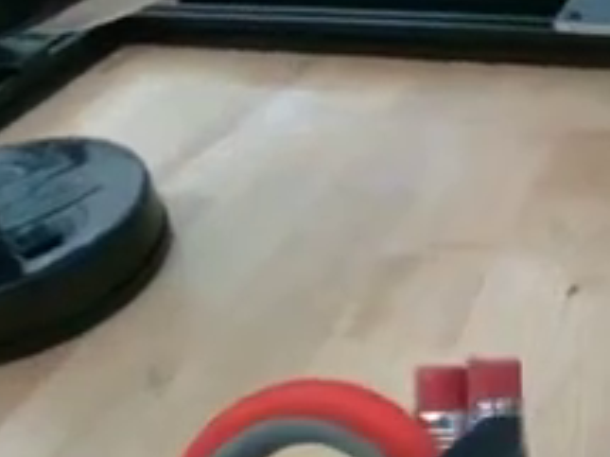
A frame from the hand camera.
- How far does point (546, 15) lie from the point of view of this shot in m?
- 0.520 m
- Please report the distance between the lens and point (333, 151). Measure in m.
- 0.466 m
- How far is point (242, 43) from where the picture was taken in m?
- 0.592 m
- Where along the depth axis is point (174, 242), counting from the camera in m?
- 0.424 m
